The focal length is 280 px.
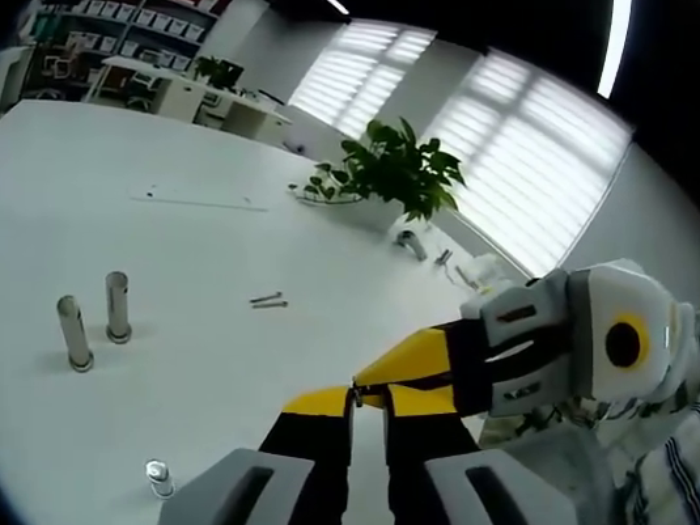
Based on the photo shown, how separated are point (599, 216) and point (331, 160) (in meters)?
2.94

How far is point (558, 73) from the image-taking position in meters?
1.69

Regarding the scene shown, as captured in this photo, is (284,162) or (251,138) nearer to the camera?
(284,162)

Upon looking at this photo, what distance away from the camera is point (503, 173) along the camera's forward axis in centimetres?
214.3

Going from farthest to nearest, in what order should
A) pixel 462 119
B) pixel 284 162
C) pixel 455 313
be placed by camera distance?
pixel 462 119 > pixel 284 162 > pixel 455 313

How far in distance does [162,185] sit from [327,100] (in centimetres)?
358.1

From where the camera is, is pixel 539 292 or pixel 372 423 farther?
pixel 372 423

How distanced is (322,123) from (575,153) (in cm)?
294.7

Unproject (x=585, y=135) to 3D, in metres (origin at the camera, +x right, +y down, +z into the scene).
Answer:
(2.137, -1.186, 1.649)

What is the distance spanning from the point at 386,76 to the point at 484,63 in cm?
121.6

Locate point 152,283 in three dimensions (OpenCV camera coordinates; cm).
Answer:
(-21.6, 2.2, 24.7)

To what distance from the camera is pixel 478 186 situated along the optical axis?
2.28 m

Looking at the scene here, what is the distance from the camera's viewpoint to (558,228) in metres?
1.89

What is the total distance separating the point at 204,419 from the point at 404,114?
3.10 metres

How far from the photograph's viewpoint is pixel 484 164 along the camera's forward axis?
2.23 metres

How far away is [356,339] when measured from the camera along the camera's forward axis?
37.9 centimetres

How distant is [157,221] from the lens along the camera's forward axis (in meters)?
0.33

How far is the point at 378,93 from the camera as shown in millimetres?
2892

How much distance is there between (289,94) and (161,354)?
4.52 metres

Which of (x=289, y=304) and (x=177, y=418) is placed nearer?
(x=177, y=418)

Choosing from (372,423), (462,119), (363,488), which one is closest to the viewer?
(363,488)

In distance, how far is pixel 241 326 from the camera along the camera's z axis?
283mm

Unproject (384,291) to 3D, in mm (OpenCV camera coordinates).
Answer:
(69, 59, 561)
